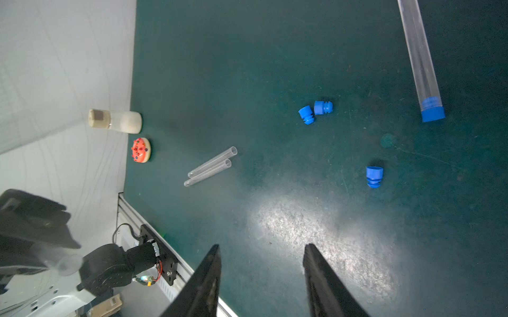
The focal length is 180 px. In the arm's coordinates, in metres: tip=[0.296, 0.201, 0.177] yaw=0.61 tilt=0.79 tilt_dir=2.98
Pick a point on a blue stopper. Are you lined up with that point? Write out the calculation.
Blue stopper: at (432, 112)
Where the gripper would land if lowered straight down: (336, 204)
Offset right in the picture ≈ 0.092 m
Offset up in the picture ≈ 0.095 m
Picture right, in the arm's axes = (cos(yaw), sin(yaw)) = (cos(0.61), sin(0.61)) = (0.820, 0.573)
Picture up, in the arm's axes = (-sin(yaw), cos(yaw)) = (-0.573, 0.820)
Move = offset right × picture right + offset up × picture up = 0.092 × (0.820, 0.573) + 0.095 × (-0.573, 0.820) = (0.021, 0.131) m
Target = tip + move = (0.296, 0.201) + (0.021, 0.131) = (0.317, 0.332) m
Length of the move = √(0.021² + 0.131²) = 0.133 m
Lined up (within 0.02 m)? 0.133 ≥ 0.02, so no
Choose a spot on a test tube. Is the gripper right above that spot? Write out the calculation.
Test tube: at (419, 54)
Where the gripper would land if lowered straight down: (336, 204)
Offset right in the picture ≈ 0.084 m
Offset up in the picture ≈ 0.153 m
Picture right, in the arm's axes = (cos(yaw), sin(yaw)) = (cos(0.61), sin(0.61)) = (0.820, 0.573)
Picture up, in the arm's axes = (-sin(yaw), cos(yaw)) = (-0.573, 0.820)
Move = offset right × picture right + offset up × picture up = 0.084 × (0.820, 0.573) + 0.153 × (-0.573, 0.820) = (-0.019, 0.174) m
Target = tip + move = (0.296, 0.201) + (-0.019, 0.174) = (0.277, 0.375) m
Length of the move = √((-0.019)² + 0.174²) = 0.175 m
Lined up (within 0.02 m)? 0.175 ≥ 0.02, so no
